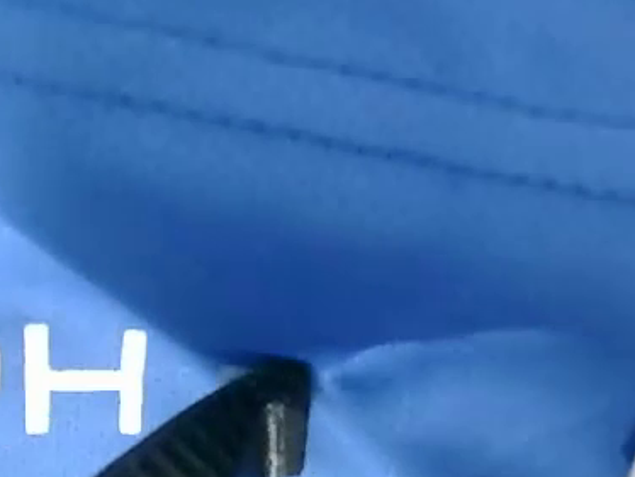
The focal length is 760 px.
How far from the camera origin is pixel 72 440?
12.7 cm

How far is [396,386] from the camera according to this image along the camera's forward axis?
4.63 inches

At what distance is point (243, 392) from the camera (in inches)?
4.51

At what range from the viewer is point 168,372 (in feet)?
0.399

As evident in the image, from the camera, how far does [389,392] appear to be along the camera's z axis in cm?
11.8

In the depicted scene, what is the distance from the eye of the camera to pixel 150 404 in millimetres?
123
